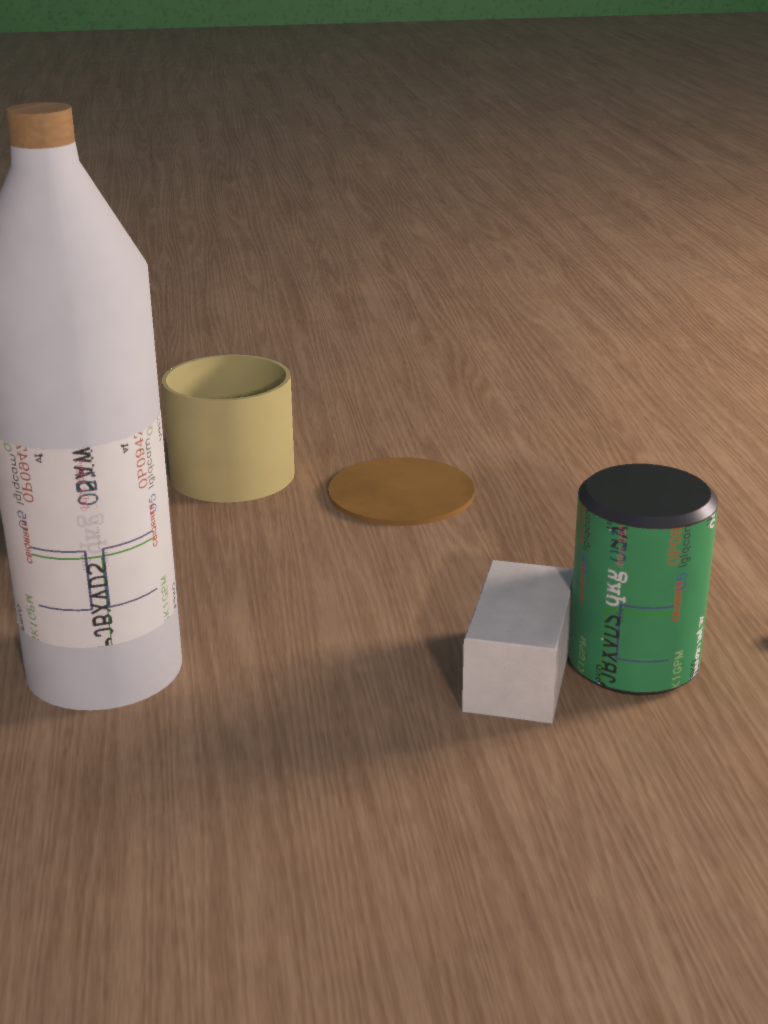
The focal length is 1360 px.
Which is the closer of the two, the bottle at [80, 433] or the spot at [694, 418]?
The bottle at [80, 433]
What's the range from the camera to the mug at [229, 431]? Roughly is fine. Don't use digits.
Ninety-four centimetres
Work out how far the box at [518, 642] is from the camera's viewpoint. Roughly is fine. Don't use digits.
Seventy-one centimetres
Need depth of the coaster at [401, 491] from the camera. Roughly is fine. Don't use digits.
Ninety-seven centimetres
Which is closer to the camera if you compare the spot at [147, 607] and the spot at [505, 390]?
The spot at [147, 607]
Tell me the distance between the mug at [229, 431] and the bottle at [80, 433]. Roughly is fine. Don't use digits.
Twenty-eight centimetres
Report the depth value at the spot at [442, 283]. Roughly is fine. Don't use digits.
One hundred forty-three centimetres
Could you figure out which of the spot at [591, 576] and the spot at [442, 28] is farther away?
The spot at [442, 28]
